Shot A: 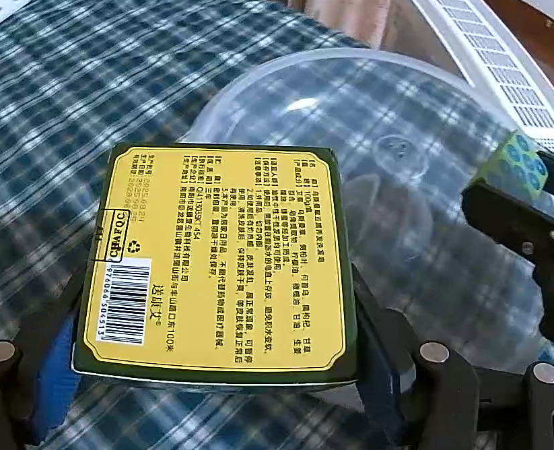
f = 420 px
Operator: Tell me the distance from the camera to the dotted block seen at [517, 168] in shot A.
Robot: The dotted block seen at [517, 168] in shot A has a depth from the camera of 170 mm.
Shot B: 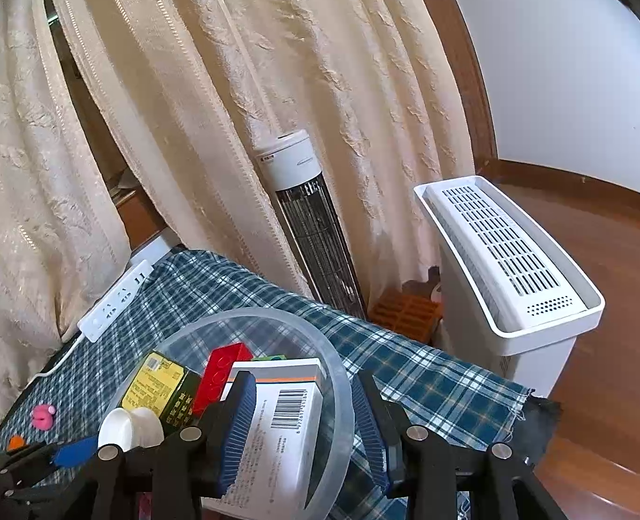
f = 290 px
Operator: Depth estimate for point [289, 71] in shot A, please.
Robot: Along the camera's viewing axis, point [289, 71] in shot A is 250 mm out.
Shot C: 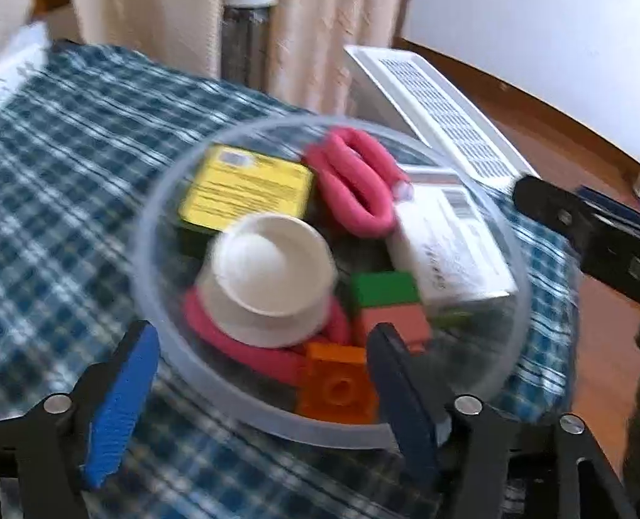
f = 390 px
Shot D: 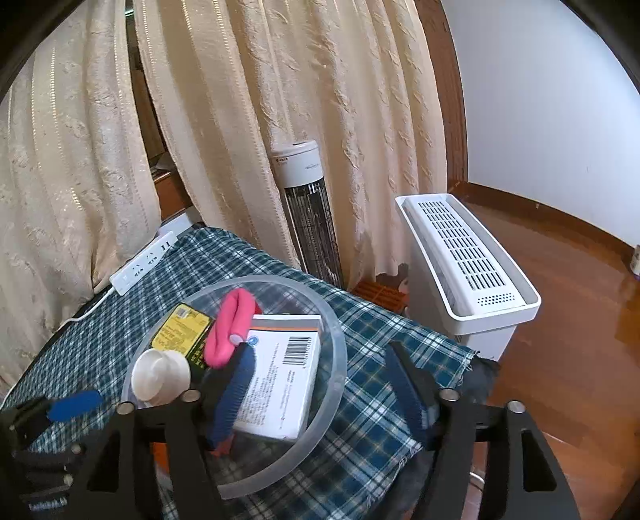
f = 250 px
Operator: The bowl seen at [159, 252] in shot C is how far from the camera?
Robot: Relative to the camera, the bowl seen at [159, 252] in shot C sits at a depth of 186 mm.
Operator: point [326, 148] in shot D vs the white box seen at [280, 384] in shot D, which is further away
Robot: Measured from the camera, the farther of point [326, 148] in shot D and the white box seen at [280, 384] in shot D is point [326, 148] in shot D.
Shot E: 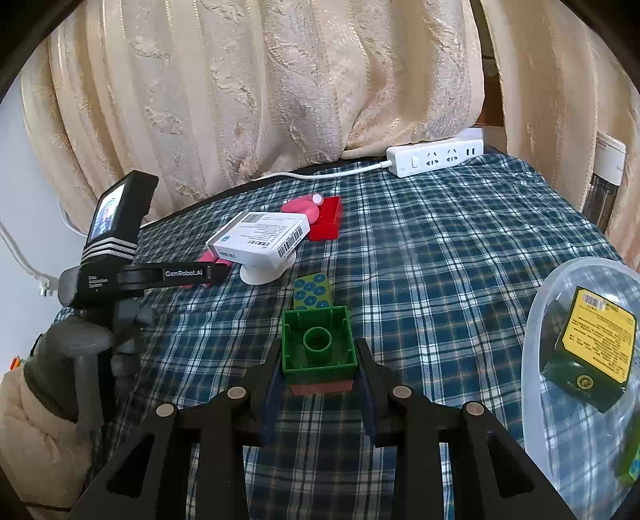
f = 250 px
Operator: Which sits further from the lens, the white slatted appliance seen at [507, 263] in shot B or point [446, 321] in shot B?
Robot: For point [446, 321] in shot B versus the white slatted appliance seen at [507, 263] in shot B, the deeper object is point [446, 321] in shot B.
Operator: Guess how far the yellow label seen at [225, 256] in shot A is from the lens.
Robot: The range from the camera to the yellow label seen at [225, 256] in shot A is 97 mm.
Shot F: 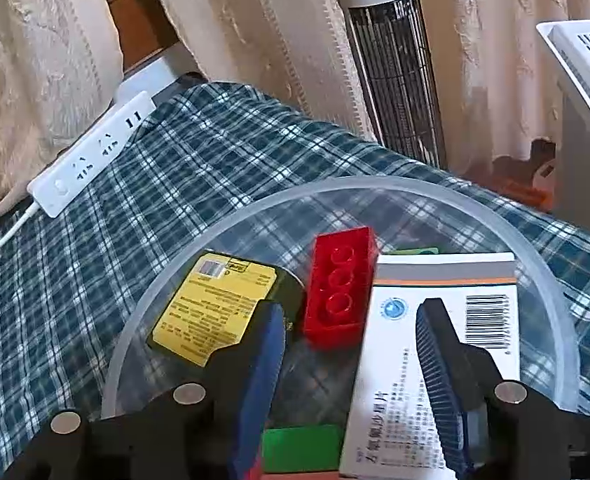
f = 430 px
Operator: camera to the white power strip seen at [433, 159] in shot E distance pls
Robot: The camera sees the white power strip seen at [433, 159] in shot E at a depth of 323 mm.
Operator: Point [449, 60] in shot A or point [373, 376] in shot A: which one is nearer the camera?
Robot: In the depth comparison of point [449, 60] in shot A and point [373, 376] in shot A, the closer one is point [373, 376] in shot A.
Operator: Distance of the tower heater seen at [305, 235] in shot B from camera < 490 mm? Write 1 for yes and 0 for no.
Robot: 0
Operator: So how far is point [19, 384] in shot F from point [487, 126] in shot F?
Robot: Measured in 3D, the distance from point [19, 384] in shot F to point [487, 126] in shot F is 1073 mm.
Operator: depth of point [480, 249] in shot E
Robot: Point [480, 249] in shot E lies at roughly 194 mm from the camera.
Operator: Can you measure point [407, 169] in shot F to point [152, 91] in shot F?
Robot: The segment joining point [407, 169] in shot F and point [152, 91] in shot F has a length of 431 mm.
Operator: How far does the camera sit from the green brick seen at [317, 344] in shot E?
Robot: The depth of the green brick seen at [317, 344] in shot E is 110 mm.
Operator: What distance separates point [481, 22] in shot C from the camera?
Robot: Seen from the camera, point [481, 22] in shot C lies at a depth of 1905 mm.
